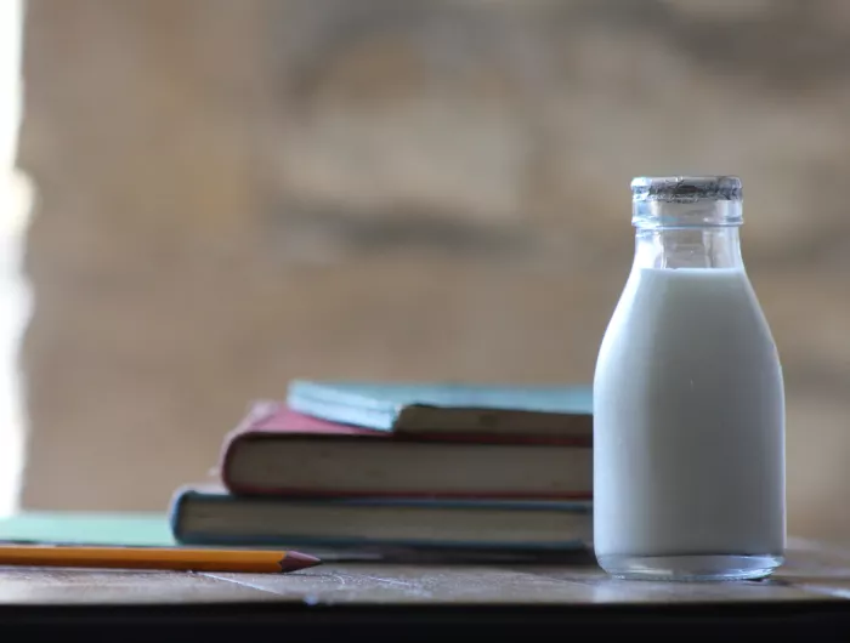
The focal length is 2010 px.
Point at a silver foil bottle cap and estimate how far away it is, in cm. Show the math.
Location: (686, 188)
Edges: (632, 188), (742, 188)
Apparent span = 742 - 632 = 110 px
Real span ≈ 3.8 cm
Distance = focal length * real span / apparent span = 2010 * 3.8 / 110 = 69.4 cm
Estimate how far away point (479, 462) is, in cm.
76.0
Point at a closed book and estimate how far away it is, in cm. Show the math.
Location: (374, 522)
Edges: (170, 518), (589, 525)
Apparent span = sqrt((589 - 170)^2 + (525 - 518)^2) = 419 px
Real span ≈ 15.8 cm
Distance = focal length * real span / apparent span = 2010 * 15.8 / 419 = 75.8 cm
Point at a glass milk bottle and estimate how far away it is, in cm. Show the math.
Location: (689, 398)
Edges: (685, 180), (689, 576)
Apparent span = sqrt((689 - 685)^2 + (576 - 180)^2) = 396 px
Real span ≈ 13.6 cm
Distance = focal length * real span / apparent span = 2010 * 13.6 / 396 = 69.0 cm
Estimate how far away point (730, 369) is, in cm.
68.3
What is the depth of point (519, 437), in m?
0.756
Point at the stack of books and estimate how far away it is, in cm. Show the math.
Location: (400, 471)
Edges: (174, 496), (589, 456)
Apparent span = sqrt((589 - 174)^2 + (496 - 456)^2) = 417 px
Real span ≈ 15.8 cm
Distance = focal length * real span / apparent span = 2010 * 15.8 / 417 = 76.2 cm
